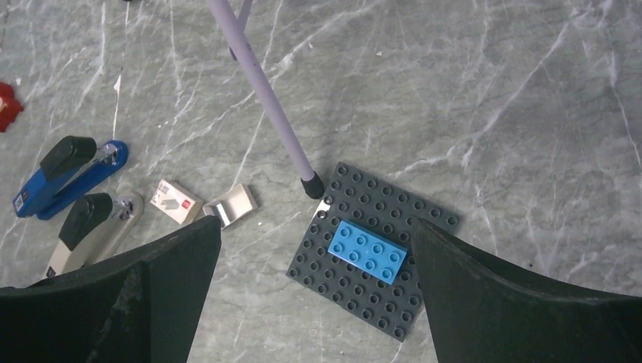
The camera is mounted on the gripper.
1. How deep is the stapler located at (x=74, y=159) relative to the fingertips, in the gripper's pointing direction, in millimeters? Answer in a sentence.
Looking down the gripper's axis, the fingertips are behind the stapler located at (x=74, y=159) by 165 millimeters.
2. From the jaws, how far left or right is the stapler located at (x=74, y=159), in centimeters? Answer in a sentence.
The side-to-side move that centers the gripper on the stapler located at (x=74, y=159) is 27.3 centimeters left.
